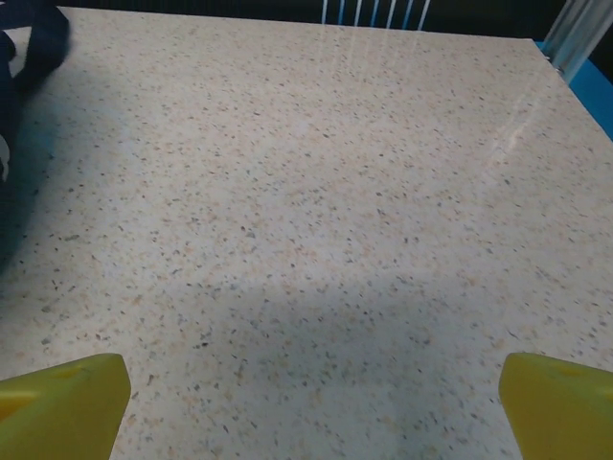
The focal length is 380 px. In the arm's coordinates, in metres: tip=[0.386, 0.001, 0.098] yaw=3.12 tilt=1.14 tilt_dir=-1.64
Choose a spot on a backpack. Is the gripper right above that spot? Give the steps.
Backpack: pixel (46, 43)
Spot straight below the gripper: (294, 440)
Gap right in the image: about -0.212 m
Gap up in the image: about 0.283 m
Image right, in the arm's axes = (cos(yaw), sin(yaw)) = (cos(3.12), sin(3.12)) = (-1.000, 0.022)
Image up, in the arm's axes = (-sin(yaw), cos(yaw)) = (-0.022, -1.000)
Move = gap right * image right + gap up * image up = -0.212 * (-1.000, 0.022) + 0.283 * (-0.022, -1.000) = (0.206, -0.288) m
Goal = tip + move = (0.386, 0.001) + (0.206, -0.288) = (0.592, -0.287) m
Distance to move = sqrt(0.206^2 + (-0.288)^2) = 0.354 m
Lined up (within 0.02 m)? 0.354 >= 0.02, so no
